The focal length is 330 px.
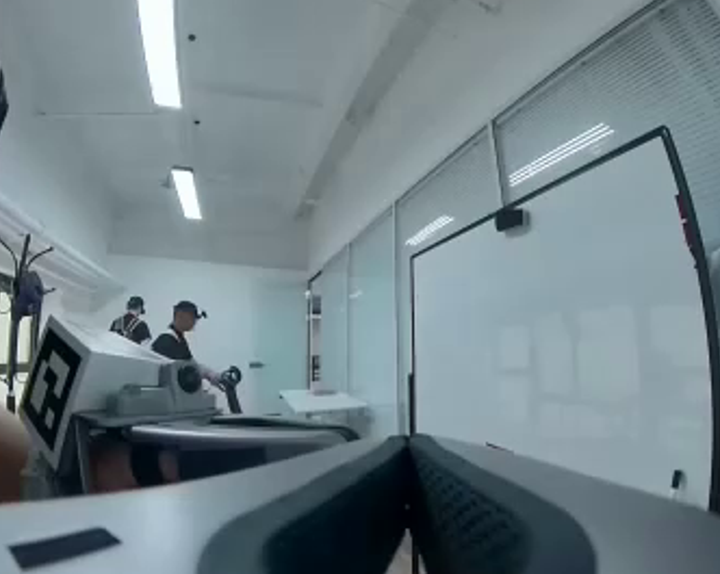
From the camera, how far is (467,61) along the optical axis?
1.671 meters

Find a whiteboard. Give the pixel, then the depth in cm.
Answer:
(575,330), 75.1 cm

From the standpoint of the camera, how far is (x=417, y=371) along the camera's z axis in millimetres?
1496

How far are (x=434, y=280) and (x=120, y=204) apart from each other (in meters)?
5.119

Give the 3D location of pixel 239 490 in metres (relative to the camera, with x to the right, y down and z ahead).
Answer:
(-0.028, 0.045, 0.066)

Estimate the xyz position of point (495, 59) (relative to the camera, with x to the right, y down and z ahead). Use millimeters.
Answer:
(703, -1241, 1448)

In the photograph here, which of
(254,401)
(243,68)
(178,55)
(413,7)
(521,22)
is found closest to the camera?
(521,22)

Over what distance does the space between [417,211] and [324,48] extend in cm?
153.8

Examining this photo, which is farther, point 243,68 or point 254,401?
point 254,401

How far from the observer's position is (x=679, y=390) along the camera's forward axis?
0.479m

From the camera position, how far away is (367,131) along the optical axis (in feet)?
10.350

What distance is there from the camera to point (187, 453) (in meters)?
0.128

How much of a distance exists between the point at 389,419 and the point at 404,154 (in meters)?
2.047

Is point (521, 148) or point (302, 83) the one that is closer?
point (521, 148)

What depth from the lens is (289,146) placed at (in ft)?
11.630

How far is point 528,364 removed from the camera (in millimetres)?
895

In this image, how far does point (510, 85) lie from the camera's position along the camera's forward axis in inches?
53.08

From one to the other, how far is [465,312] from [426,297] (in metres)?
0.286
